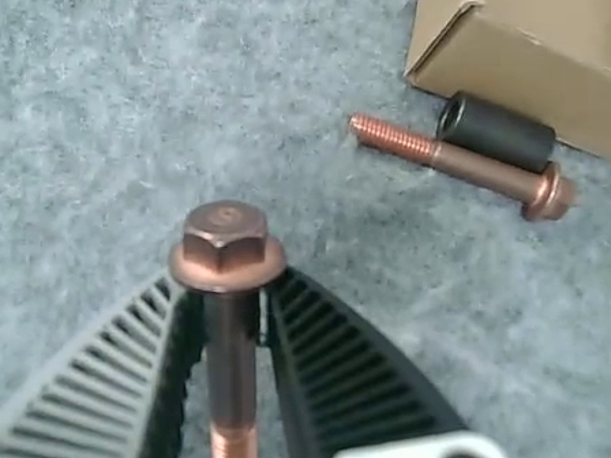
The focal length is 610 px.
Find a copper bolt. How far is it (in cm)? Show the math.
Pixel: (544, 194)
Endpoints: (378, 149), (572, 200)
Apparent span = sqrt((572 - 378)**2 + (200 - 149)**2) = 201 px
Physical span ~ 6.0 cm
Depth = focal length * physical span / apparent span = 610 * 6.0 / 201 = 18.2 cm
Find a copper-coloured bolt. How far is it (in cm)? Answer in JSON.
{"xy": [225, 258], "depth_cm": 11.3}
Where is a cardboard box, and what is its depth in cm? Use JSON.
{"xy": [538, 57], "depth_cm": 18.7}
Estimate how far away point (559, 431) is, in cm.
16.8
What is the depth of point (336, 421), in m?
0.09
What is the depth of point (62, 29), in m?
0.19
